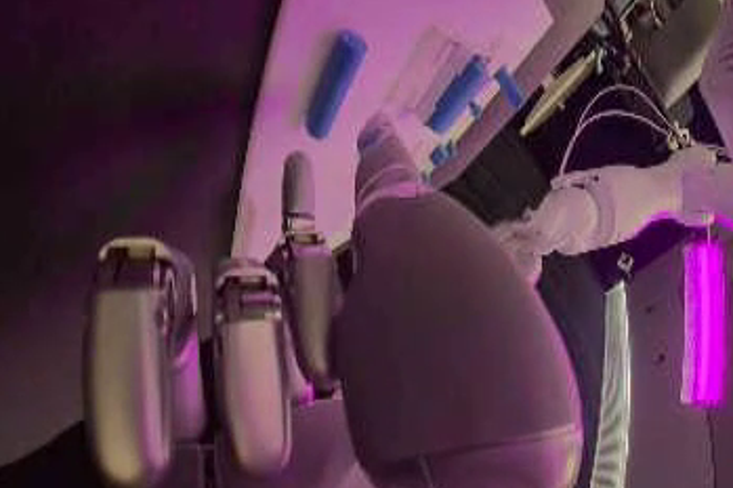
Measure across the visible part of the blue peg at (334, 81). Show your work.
Real size ≈ 4.8 cm
Edge pixels: (311, 133), (355, 35)
Size in the image = sqrt((355 - 311)^2 + (133 - 35)^2) = 107 px
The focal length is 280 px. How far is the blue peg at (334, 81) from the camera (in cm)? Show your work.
Depth = focal length * real size / size in the image = 280 * 4.8 / 107 = 12.6 cm
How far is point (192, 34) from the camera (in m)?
0.080
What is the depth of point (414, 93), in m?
0.193
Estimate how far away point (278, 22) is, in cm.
9.7
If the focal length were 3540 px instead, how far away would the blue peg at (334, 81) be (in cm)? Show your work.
Depth = focal length * real size / size in the image = 3540 * 4.8 / 107 = 158.8 cm
